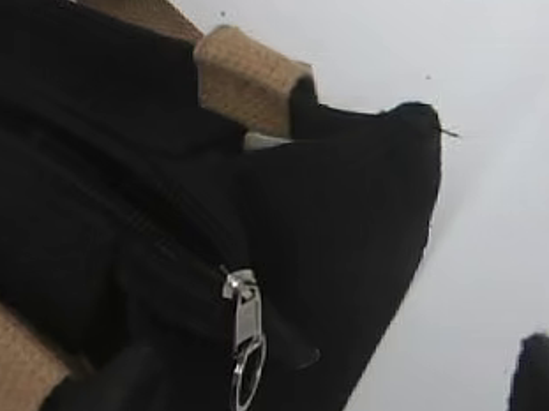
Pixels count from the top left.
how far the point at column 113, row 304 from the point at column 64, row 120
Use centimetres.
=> About 4.5 centimeters.
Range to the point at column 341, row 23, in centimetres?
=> About 42.0 centimeters.
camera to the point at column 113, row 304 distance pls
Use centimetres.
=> About 20.5 centimeters.
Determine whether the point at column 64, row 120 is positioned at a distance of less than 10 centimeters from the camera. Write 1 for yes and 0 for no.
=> 0
